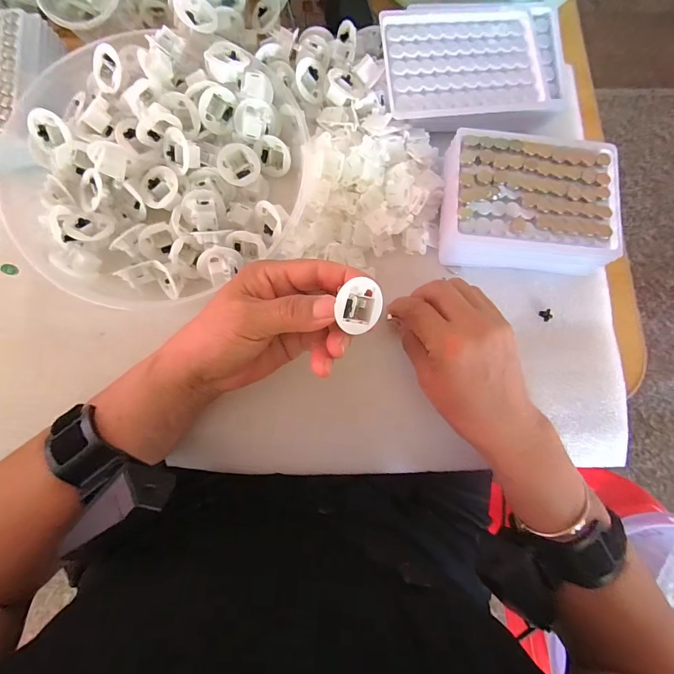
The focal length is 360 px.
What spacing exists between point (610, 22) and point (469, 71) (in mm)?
1507

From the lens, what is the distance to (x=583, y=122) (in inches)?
13.54

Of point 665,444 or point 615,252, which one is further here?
point 665,444

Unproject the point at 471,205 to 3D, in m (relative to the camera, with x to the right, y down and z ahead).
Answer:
(0.103, -0.101, 0.280)

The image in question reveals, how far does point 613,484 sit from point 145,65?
3.047ft

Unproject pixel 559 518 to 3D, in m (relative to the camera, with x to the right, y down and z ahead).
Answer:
(0.146, 0.120, 0.240)

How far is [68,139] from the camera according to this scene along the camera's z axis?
277 millimetres

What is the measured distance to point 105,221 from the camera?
288 millimetres

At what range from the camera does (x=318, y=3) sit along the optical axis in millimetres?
443

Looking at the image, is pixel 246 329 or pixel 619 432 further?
pixel 619 432

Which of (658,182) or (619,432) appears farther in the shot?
(658,182)

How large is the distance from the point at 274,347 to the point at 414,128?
22.4 cm

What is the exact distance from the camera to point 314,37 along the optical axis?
315 millimetres

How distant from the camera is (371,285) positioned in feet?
0.698

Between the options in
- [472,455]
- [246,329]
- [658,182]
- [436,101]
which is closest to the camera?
[246,329]

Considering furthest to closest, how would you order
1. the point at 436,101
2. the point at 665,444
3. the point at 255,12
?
the point at 665,444, the point at 255,12, the point at 436,101

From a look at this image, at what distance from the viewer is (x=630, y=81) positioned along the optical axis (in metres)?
1.272

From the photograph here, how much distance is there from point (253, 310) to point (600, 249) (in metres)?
0.268

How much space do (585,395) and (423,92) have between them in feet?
0.913

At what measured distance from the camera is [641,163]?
1.156m

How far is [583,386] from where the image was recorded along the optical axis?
11.60 inches

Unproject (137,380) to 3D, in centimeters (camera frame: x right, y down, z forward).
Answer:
(-12.8, 2.8, 23.4)

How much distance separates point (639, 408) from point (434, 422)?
41.01 inches
